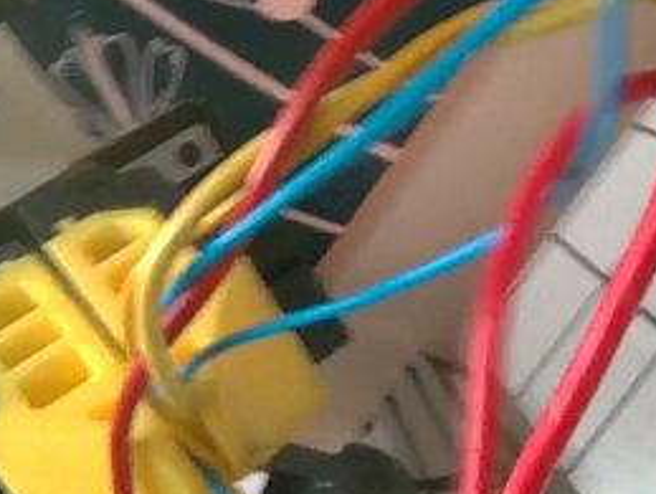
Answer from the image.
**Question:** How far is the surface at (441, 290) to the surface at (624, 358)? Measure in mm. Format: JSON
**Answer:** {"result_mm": 261}

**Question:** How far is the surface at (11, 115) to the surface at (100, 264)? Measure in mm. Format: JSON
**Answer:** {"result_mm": 52}

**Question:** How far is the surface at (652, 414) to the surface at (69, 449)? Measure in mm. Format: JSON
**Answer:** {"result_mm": 416}

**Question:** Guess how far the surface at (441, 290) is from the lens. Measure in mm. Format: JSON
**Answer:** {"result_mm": 809}

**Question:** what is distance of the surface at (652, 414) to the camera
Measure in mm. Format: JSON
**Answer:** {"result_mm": 511}

